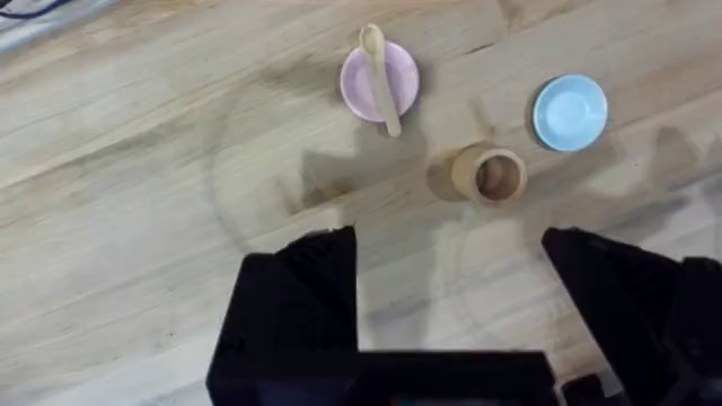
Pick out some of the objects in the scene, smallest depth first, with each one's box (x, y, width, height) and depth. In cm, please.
wooden spoon: [359, 24, 43, 114], 40.2 cm
pink plate: [341, 42, 79, 81], 41.4 cm
wooden cup: [451, 143, 76, 62], 42.4 cm
light blue plate: [532, 74, 76, 77], 43.5 cm

